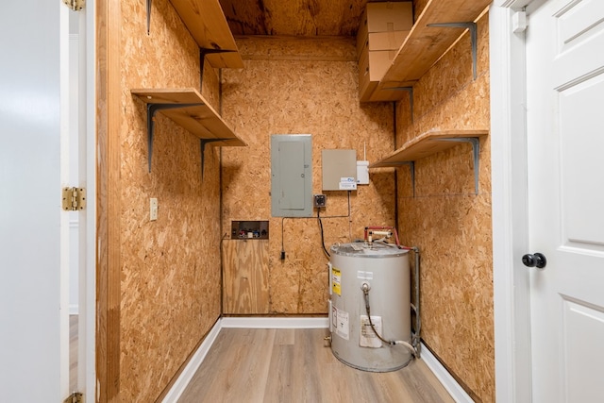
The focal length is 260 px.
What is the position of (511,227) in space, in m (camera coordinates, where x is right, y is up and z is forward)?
(0.97, -0.12, 1.19)

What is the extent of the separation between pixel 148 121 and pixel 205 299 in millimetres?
1509

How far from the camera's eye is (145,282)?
1.36 metres

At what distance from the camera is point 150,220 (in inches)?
55.4

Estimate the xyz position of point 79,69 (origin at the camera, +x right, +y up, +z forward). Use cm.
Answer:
(-91, 54, 105)

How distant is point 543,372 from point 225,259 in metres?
2.36

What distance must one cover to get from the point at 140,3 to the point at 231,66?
1170 mm

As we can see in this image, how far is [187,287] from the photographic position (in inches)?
73.5

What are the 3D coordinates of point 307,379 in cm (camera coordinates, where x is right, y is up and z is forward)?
(4, -126, 180)

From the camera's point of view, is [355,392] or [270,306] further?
[270,306]

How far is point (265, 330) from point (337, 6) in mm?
3086

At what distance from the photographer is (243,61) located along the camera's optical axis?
2.49m

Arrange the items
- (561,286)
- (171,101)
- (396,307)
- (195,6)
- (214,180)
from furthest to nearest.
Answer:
(214,180) → (396,307) → (195,6) → (171,101) → (561,286)

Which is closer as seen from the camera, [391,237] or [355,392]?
[355,392]

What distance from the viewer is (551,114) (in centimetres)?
107

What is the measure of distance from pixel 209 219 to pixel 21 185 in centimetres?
136

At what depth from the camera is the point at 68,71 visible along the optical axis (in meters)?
1.05

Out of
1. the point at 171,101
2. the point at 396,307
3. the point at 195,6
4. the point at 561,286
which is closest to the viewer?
the point at 561,286

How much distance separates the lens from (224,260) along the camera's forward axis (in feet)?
8.51

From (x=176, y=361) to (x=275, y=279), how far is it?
1093 mm

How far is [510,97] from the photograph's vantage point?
1178mm

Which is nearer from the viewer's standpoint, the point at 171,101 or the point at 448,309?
the point at 171,101

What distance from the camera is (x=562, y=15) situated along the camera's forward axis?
1.03 meters
